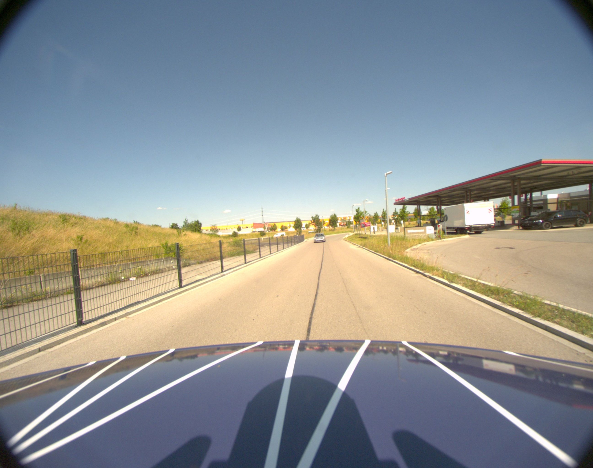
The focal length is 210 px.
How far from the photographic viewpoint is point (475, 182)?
83.0 feet

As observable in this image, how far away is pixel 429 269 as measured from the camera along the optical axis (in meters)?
7.68

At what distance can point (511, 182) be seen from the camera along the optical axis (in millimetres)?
23655

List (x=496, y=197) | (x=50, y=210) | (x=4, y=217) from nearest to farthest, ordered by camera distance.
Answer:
(x=4, y=217), (x=50, y=210), (x=496, y=197)

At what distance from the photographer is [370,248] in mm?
15508

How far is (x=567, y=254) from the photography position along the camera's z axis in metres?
9.03

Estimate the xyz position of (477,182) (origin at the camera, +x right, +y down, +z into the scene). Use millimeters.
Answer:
(21582, -6454, 24987)

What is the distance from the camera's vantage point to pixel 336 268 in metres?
9.53

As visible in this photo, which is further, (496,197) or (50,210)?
(496,197)

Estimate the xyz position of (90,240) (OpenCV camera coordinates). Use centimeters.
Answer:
(-1371, 25, 1381)

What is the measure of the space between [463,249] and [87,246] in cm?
2367

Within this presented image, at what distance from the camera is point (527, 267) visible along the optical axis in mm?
7361

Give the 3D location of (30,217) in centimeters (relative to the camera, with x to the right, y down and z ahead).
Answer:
(-2065, -142, 1612)

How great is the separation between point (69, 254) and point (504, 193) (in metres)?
51.6

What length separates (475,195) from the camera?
3633 cm

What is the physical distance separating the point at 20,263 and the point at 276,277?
39.0 feet

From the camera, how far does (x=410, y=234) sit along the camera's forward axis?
17.9 metres

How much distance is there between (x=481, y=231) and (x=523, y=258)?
13.5 meters

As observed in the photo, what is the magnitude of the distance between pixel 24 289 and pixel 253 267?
7.46 metres

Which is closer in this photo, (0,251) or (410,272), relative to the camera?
(410,272)

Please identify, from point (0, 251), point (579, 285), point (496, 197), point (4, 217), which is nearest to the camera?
point (579, 285)

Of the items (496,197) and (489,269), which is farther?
(496,197)

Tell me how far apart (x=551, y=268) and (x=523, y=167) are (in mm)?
19238
